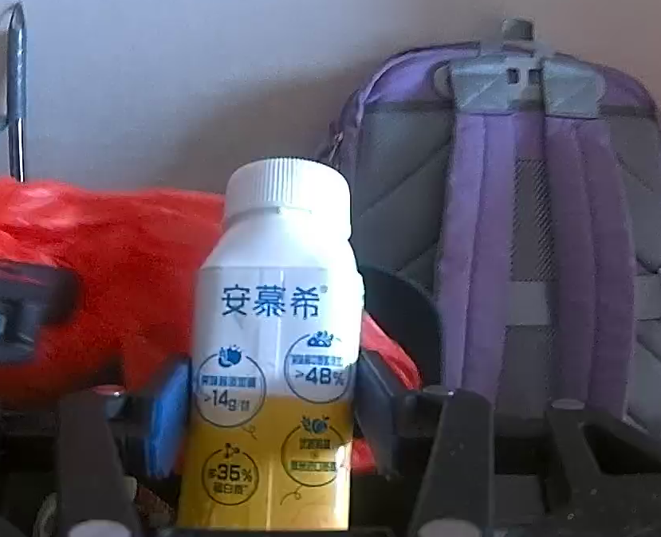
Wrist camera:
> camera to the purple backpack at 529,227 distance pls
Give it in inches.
18.3 inches
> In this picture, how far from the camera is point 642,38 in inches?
20.4 inches
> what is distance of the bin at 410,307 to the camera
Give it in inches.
12.3 inches
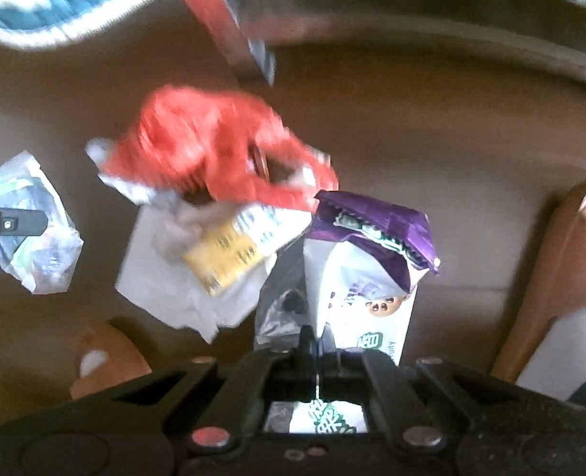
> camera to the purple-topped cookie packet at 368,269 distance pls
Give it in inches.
5.3 inches
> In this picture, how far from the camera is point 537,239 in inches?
12.4 inches
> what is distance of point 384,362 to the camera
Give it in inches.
3.4 inches
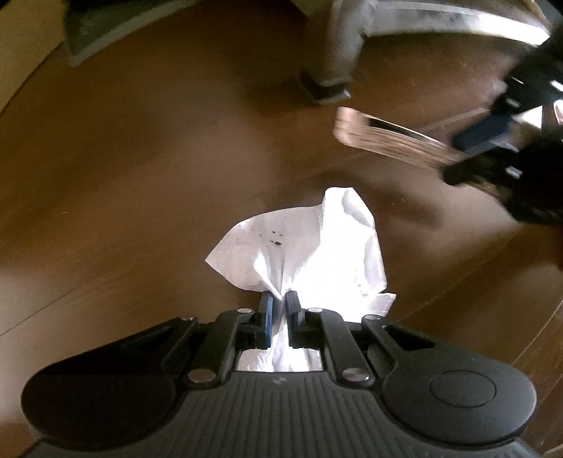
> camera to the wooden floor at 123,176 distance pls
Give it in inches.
8.4 inches
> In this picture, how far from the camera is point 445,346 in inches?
2.5 inches
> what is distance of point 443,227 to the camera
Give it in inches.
7.9 inches
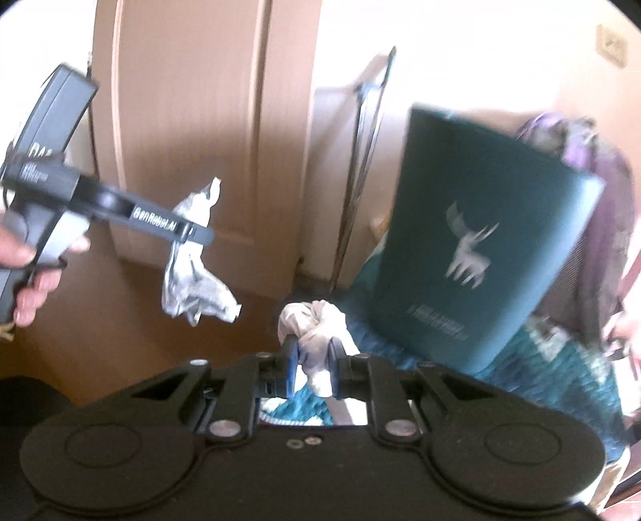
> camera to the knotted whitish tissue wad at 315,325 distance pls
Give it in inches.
5.7 inches
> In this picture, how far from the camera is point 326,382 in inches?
5.5 inches
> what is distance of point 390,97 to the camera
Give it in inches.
24.6 inches
